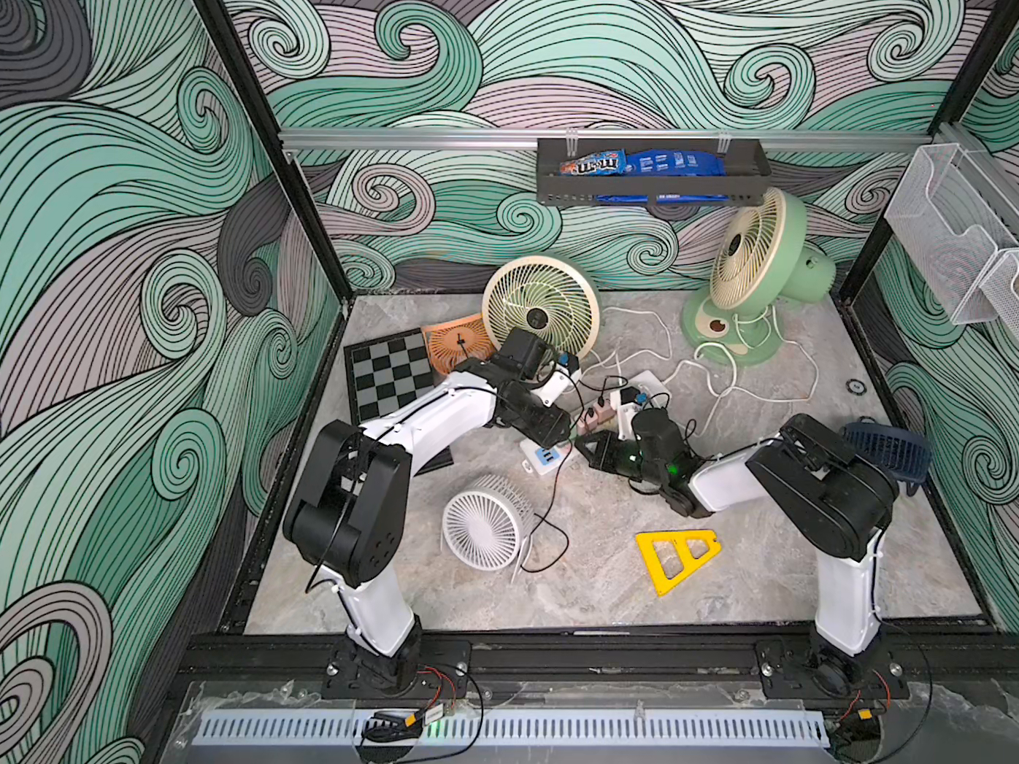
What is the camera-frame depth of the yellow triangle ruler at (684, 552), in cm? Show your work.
Edges: (646, 565), (722, 540)
Actual span ≈ 13.2 cm
Apparent span = √((722 - 646)² + (565 - 540)²) = 80 px
Focal length ≈ 530 px
Depth = focal length · actual span / apparent span = 530 · 13.2 / 80 = 87.5 cm
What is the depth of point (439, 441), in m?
0.571
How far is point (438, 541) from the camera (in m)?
0.833
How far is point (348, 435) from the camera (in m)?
0.497
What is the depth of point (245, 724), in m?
0.712
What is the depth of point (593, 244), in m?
1.183
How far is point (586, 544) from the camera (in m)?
0.869
